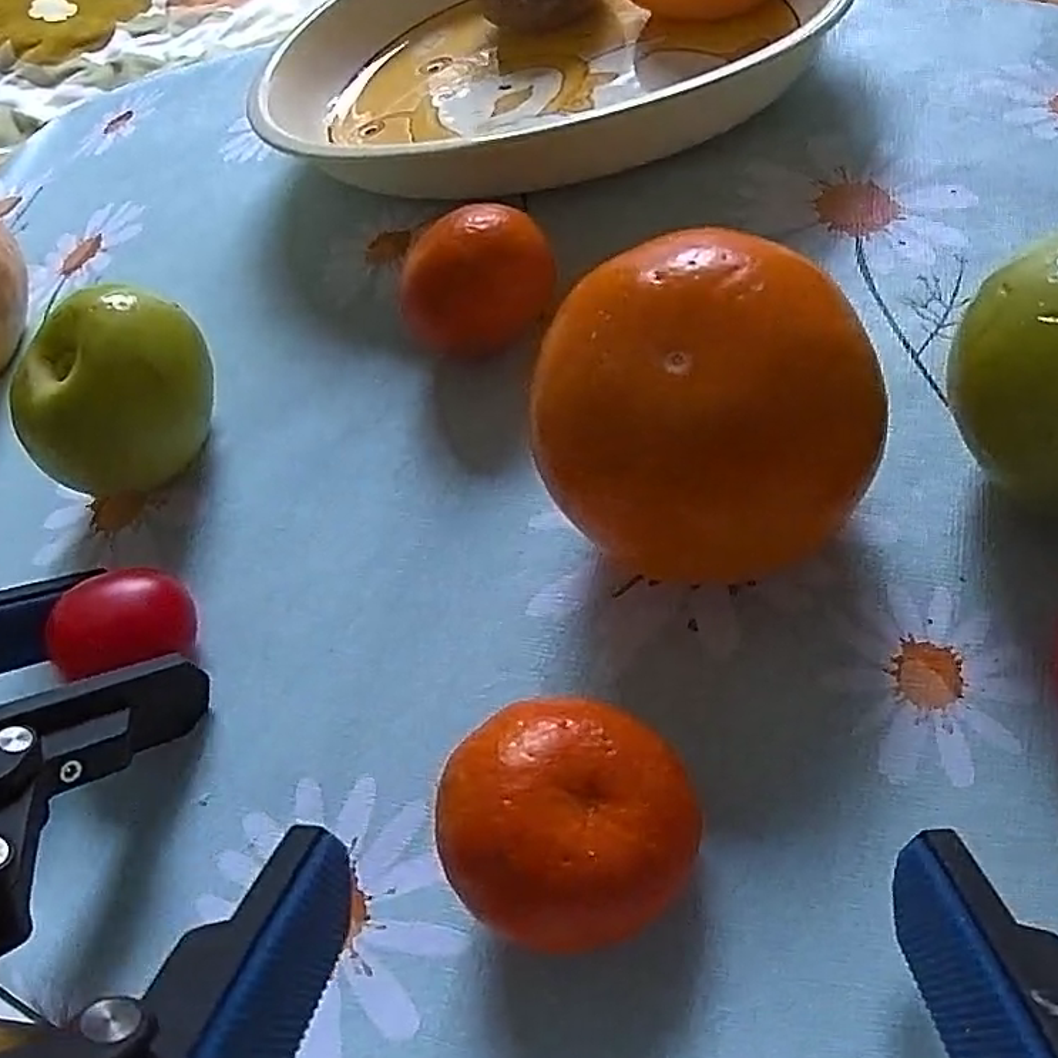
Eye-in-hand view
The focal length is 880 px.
toward the orange seen at (704,405), the camera-relative depth direction for the blue cloth seen at (388,534): closer
the depth move for the orange seen at (704,405) to reach the yellow cartoon plate seen at (396,84), relative to the camera, is farther
direction to move the blue cloth seen at (388,534) to reach the orange seen at (704,405), left or right: right
The answer for where the orange seen at (704,405) is vertically in the image relative to the yellow cartoon plate seen at (396,84) is down.
Carrying the orange seen at (704,405) to the yellow cartoon plate seen at (396,84) means a horizontal move to the left in the frame.
The blue cloth seen at (388,534) is the target; the vertical direction the yellow cartoon plate seen at (396,84) needs to travel in the image is down.
